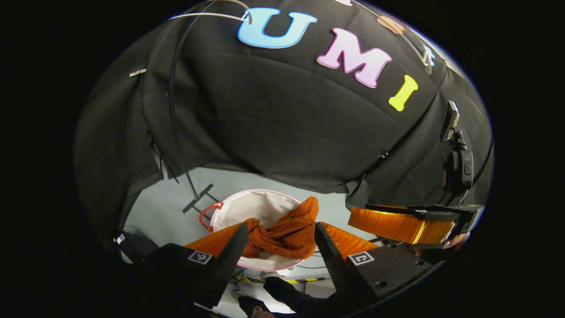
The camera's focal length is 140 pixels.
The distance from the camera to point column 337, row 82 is 50 centimetres.
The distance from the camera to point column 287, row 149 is 79 centimetres.
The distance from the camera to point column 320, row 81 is 50 centimetres.
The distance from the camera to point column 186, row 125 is 67 centimetres.
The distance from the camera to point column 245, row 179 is 99 centimetres.
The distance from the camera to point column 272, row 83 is 51 centimetres.
